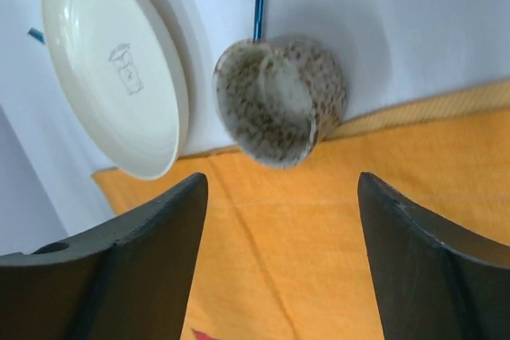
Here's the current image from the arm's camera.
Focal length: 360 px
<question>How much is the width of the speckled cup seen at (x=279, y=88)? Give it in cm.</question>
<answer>Looks like 7.3 centimeters.</answer>
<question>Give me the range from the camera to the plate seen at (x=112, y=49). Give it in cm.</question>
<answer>Somewhere near 32.2 centimeters.</answer>
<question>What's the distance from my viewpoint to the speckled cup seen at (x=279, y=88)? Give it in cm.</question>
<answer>Depth: 22.0 centimeters.</answer>
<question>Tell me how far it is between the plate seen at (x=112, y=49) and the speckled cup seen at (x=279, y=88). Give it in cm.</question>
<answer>I get 19.2 centimeters.</answer>
